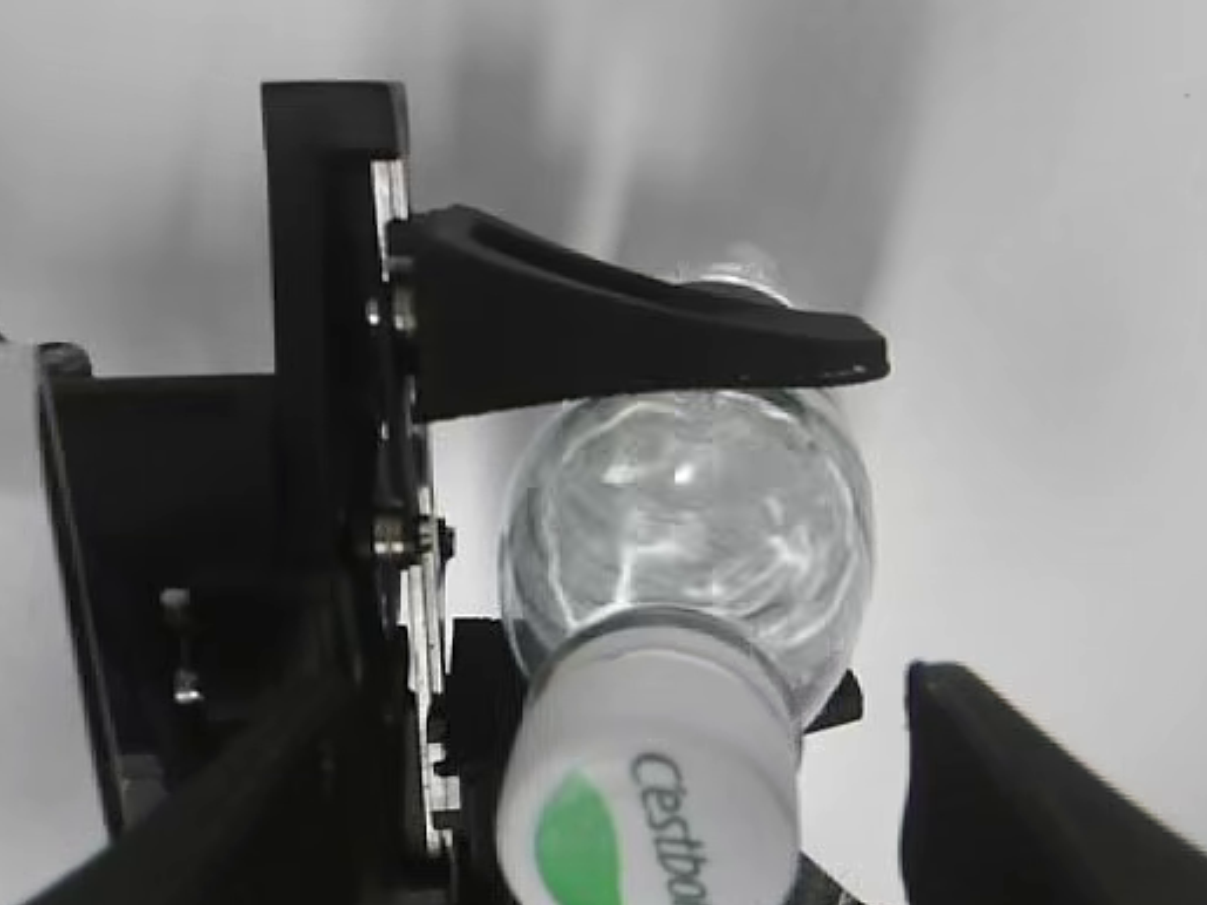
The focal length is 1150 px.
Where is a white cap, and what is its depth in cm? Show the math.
Position in the image: (650, 791)
Edge pixels: (502, 793), (795, 793)
Span in the image = 795 - 502 = 293 px
Actual span ≈ 2.9 cm
Depth = focal length × actual span / span in the image = 1150 × 2.9 / 293 = 11.4 cm
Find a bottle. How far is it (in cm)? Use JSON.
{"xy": [687, 533], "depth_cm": 15.7}
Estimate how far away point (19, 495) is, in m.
0.095
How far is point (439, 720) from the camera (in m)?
0.190
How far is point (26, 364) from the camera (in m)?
0.104
